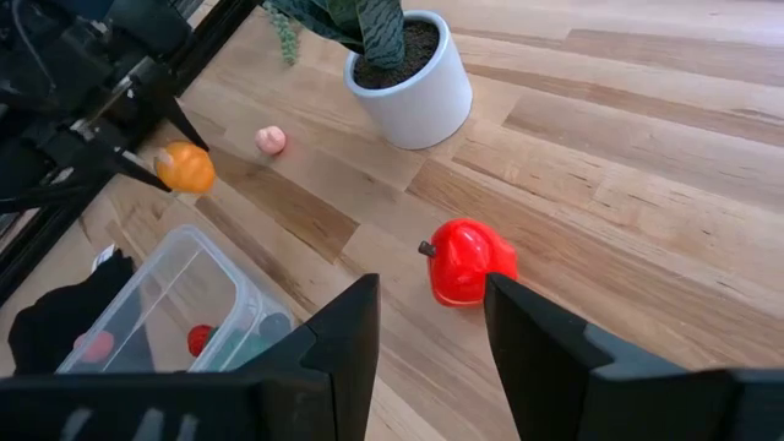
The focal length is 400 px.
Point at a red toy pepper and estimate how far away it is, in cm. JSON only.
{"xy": [467, 251], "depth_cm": 24.7}
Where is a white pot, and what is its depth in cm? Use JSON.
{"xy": [420, 109], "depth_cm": 32.2}
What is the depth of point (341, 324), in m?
0.075
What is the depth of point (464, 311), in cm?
28.4
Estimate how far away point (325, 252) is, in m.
0.361
